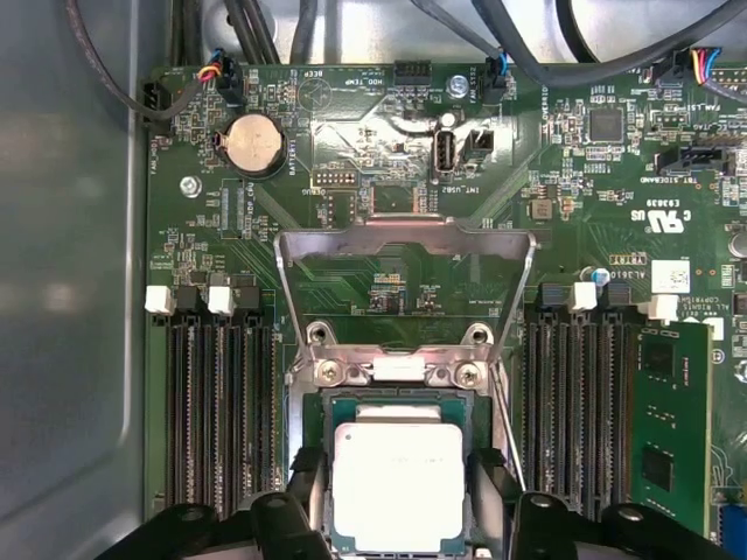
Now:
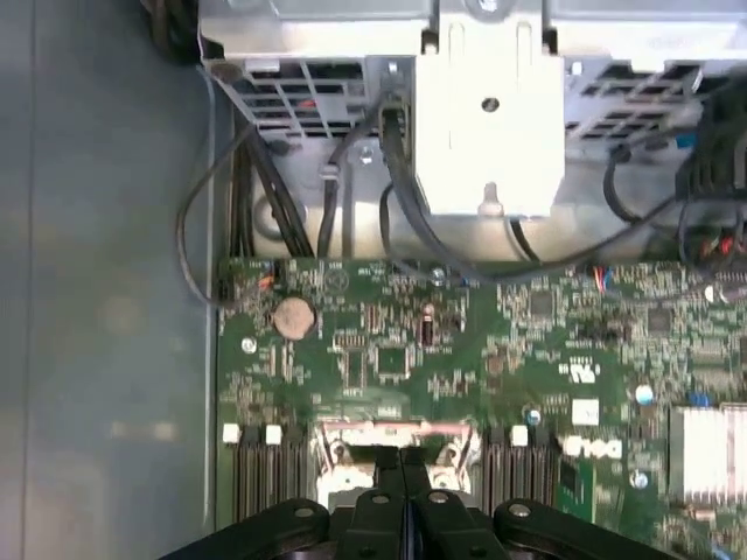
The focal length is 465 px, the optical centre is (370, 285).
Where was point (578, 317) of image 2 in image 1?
[658, 142]
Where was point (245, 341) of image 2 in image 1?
[186, 181]
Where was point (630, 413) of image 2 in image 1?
[735, 277]
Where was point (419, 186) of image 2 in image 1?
out of view
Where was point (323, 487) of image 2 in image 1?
[296, 384]
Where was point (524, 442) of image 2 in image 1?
[593, 305]
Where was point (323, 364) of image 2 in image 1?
[297, 212]
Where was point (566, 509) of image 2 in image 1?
[654, 410]
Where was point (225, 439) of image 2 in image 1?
[150, 308]
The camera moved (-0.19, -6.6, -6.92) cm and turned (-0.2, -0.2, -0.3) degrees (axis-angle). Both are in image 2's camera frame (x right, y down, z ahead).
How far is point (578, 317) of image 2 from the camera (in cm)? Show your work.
Same point in image 1: (658, 142)
Lens distortion: small
Corrected for the turn = (658, 142) rotated by (0.2, 0.2, 0.3) degrees = (661, 141)
Shift in y = 141 - 317 = -176 px
Pixels from centre = 141 - 285 = -144 px
Depth = (focal length · move down - pixels from centre · move ahead) / shift = (465 · (-6.6) - (-144) · (-6.92)) / (-176) = (-3069 - 996.48) / (-176) = -4065.48 / (-176) = 23.1 cm
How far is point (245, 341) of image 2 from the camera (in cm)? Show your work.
Same point in image 1: (186, 181)
Lens distortion: small
Corrected for the turn = (186, 181) rotated by (0.2, 0.2, 0.3) degrees = (188, 178)
Shift in y = 178 - 341 = -163 px
Pixels from centre = 178 - 285 = -107 px
Depth = (focal length · move down - pixels from centre · move ahead) / shift = (465 · (-6.6) - (-107) · (-6.92)) / (-163) = (-3069 - 740.44) / (-163) = -3809.44 / (-163) = 23.4 cm
